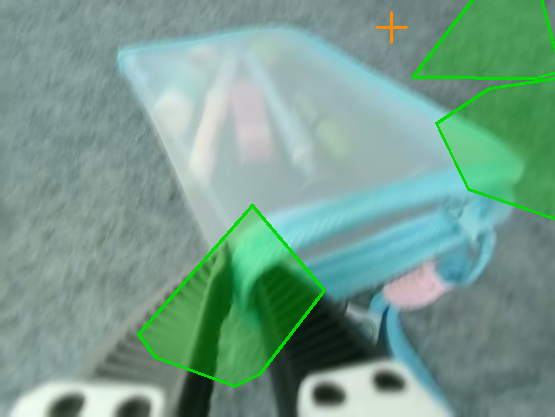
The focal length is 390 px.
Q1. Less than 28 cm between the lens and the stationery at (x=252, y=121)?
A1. Yes

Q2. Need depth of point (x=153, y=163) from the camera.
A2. Approx. 22.8 cm

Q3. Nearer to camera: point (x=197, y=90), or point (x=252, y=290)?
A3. Point (x=252, y=290)

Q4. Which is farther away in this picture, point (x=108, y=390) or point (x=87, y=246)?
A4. Point (x=87, y=246)

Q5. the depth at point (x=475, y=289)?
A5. Approx. 20.1 cm

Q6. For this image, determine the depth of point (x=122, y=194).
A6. Approx. 21.7 cm

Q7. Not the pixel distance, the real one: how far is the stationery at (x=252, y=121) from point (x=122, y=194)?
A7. Approx. 8.2 cm

